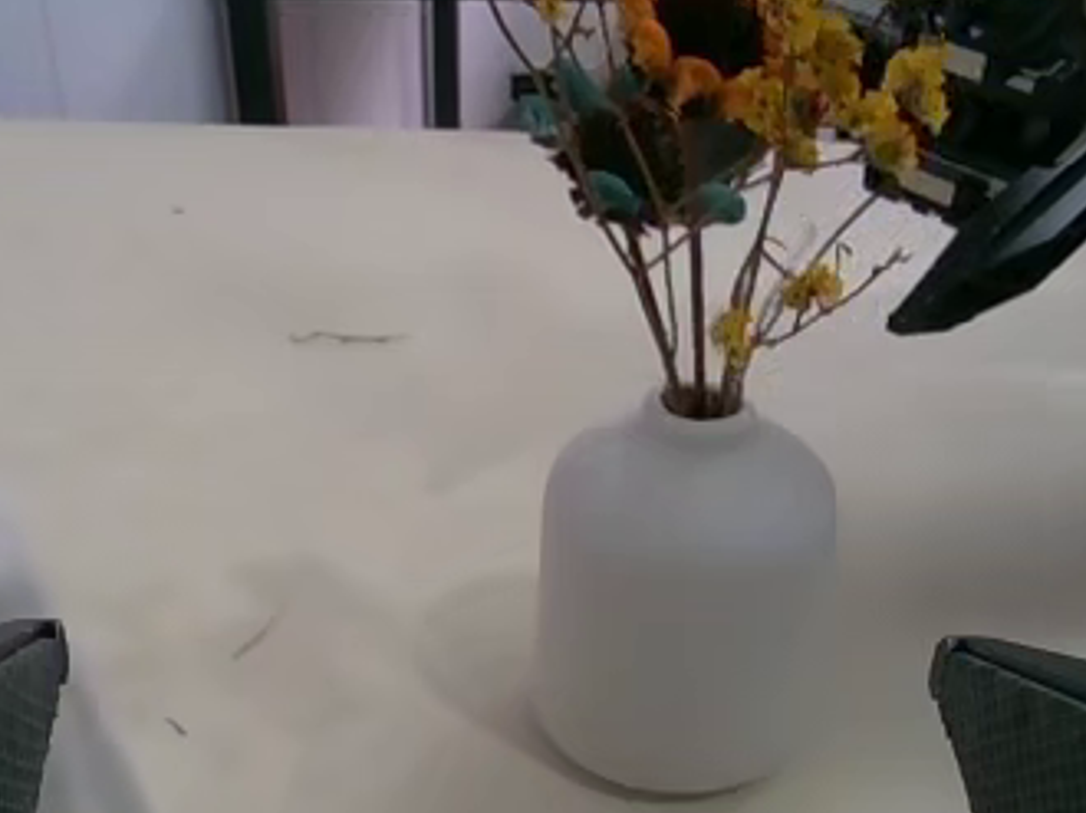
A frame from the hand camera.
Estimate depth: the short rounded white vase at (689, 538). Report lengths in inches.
11.1
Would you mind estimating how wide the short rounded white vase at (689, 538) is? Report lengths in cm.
6.6
